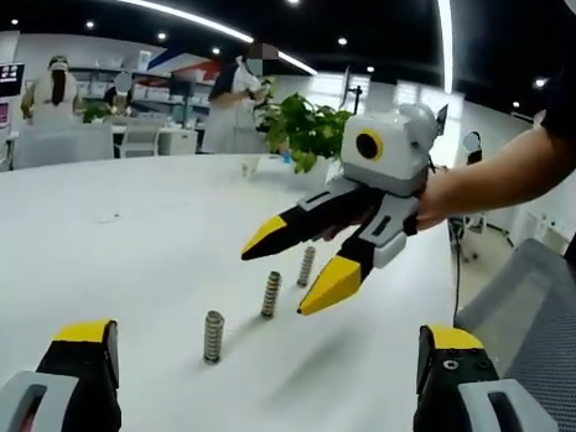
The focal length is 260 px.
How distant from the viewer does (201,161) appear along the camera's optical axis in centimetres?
113.1

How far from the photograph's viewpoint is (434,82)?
3958mm

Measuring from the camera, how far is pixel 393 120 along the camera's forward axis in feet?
0.633

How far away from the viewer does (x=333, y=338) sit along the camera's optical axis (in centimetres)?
26.2

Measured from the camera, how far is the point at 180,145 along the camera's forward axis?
2993 mm

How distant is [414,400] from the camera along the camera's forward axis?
7.13 inches

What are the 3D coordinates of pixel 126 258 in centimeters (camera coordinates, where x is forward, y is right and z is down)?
(32.1, -23.0, 6.3)

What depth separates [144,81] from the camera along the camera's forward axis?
3.992 metres

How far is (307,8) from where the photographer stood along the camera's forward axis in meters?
2.939

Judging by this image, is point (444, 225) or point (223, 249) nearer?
point (223, 249)

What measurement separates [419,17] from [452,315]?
3.788 metres

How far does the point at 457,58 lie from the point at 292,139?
4.080 meters

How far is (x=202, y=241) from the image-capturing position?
1.379ft

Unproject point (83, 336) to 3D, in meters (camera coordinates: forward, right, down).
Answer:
(0.068, -0.076, 0.047)

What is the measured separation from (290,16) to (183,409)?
4581mm

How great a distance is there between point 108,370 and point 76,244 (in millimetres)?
365

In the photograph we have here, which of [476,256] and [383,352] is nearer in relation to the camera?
[383,352]

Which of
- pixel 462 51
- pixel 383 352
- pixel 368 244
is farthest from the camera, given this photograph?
pixel 462 51

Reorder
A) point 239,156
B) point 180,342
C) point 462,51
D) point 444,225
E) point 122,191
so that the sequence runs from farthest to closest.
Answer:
point 462,51
point 239,156
point 444,225
point 122,191
point 180,342

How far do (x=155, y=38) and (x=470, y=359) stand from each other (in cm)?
594.2

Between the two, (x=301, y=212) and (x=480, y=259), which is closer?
(x=301, y=212)

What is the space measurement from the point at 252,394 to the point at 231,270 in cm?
20.0

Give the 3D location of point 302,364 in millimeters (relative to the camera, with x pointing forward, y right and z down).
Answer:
(222, 16, 143)
